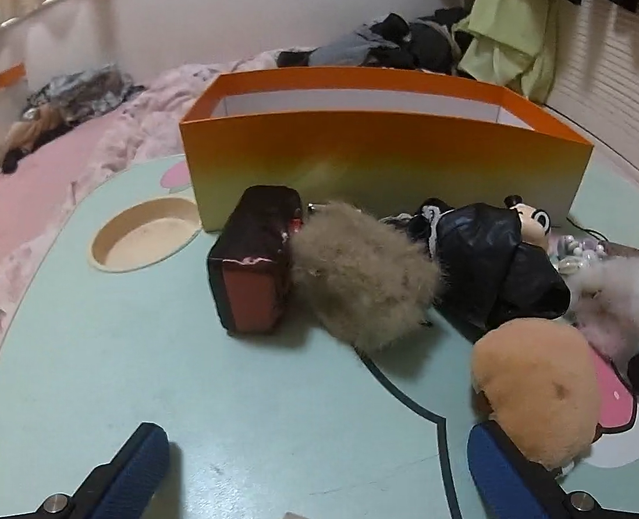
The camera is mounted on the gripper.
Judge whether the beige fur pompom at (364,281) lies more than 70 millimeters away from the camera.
Yes.

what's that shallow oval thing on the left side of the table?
It looks like an empty beige dish or tray.

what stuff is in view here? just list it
open box, shallow oval dish, dark red pouch, fluffy pompoms, black shiny item, round tan plush, clothes, gripper fingers

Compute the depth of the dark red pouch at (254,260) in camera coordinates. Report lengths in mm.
117 millimeters.

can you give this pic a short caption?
A robot gripper reaches toward a row of fuzzy and shiny trinkets on a pale green table.

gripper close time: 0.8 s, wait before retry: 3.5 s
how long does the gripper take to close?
The gripper takes 0.8 s to close.

